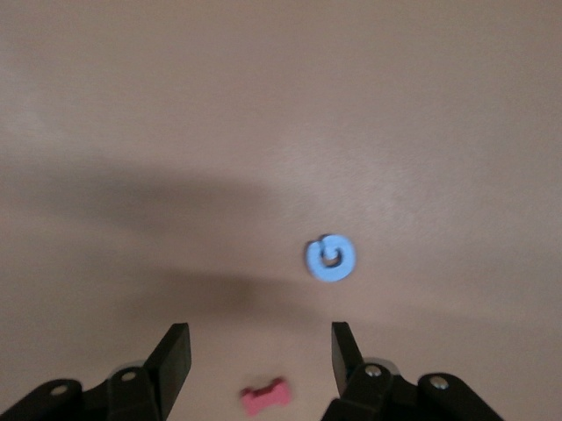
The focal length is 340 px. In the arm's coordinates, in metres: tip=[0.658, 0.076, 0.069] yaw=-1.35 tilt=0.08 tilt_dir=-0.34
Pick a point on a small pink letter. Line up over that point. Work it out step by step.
Small pink letter: pixel (265, 396)
Spot straight below the gripper: (261, 293)
Gap right in the picture ≈ 0.001 m
Gap up in the picture ≈ -0.071 m
Picture right, in the arm's axes = (cos(yaw), sin(yaw)) = (cos(-1.35), sin(-1.35)) = (0.219, -0.976)
Picture up, in the arm's axes = (-sin(yaw), cos(yaw)) = (0.976, 0.219)
Move = gap right × picture right + gap up × picture up = 0.001 × (0.219, -0.976) + (-0.071) × (0.976, 0.219) = (-0.069, -0.017) m
New position = tip + move = (0.658, 0.076) + (-0.069, -0.017) = (0.589, 0.059) m
Distance to move = √((-0.069)² + (-0.017)²) = 0.071 m
Lined up before the move (within 0.02 m)? 0.071 ≥ 0.02, so no
